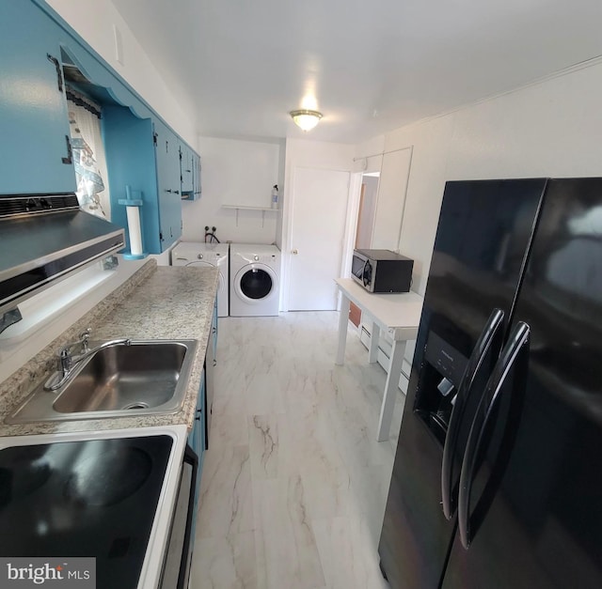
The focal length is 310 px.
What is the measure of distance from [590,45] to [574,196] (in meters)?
1.26

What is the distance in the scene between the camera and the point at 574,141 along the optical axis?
1.52 metres

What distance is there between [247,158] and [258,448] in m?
3.69

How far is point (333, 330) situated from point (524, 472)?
3394mm

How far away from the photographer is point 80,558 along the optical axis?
602 mm

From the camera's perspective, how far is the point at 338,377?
3033mm

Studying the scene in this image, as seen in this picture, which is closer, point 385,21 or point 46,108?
point 46,108

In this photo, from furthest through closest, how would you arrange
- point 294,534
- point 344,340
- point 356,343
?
point 356,343
point 344,340
point 294,534

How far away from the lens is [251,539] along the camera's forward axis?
1552 mm

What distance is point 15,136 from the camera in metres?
0.71

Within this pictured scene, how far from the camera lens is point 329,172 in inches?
162

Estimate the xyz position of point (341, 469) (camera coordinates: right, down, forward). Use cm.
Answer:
(27, 114, 200)

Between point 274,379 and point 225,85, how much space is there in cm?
240

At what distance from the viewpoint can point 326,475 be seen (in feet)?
6.37

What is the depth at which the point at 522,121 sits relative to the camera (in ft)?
5.82

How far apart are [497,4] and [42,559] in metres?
1.98

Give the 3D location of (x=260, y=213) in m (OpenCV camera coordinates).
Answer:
(-0.61, -1.20, 4.55)

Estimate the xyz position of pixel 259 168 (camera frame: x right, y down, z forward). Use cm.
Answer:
(-59, -178, 434)

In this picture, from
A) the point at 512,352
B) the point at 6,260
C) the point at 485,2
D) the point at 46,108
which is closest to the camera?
the point at 6,260

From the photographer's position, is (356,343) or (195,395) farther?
(356,343)

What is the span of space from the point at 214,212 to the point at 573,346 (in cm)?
436

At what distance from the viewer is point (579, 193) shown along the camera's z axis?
24.5 inches

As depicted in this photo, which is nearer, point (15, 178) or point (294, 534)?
point (15, 178)
